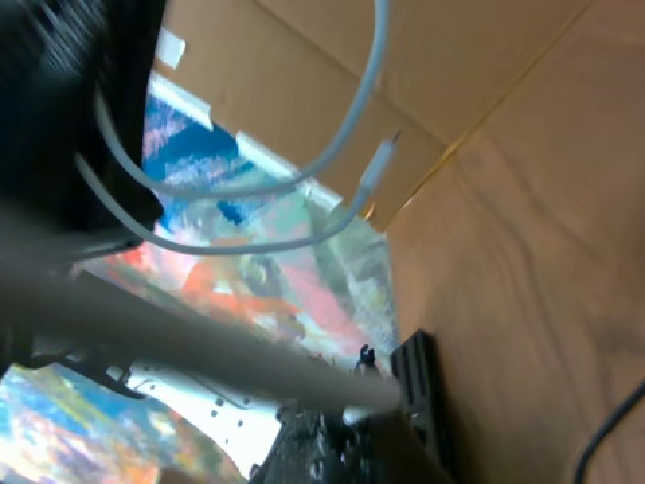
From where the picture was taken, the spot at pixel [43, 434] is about 1.295 m away.
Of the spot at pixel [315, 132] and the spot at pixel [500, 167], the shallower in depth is the spot at pixel [500, 167].
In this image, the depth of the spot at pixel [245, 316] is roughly 1.037 m.
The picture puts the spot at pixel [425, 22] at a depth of 0.678 m.
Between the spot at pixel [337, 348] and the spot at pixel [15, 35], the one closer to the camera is the spot at pixel [15, 35].
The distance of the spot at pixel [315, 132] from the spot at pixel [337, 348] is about 0.541 m.
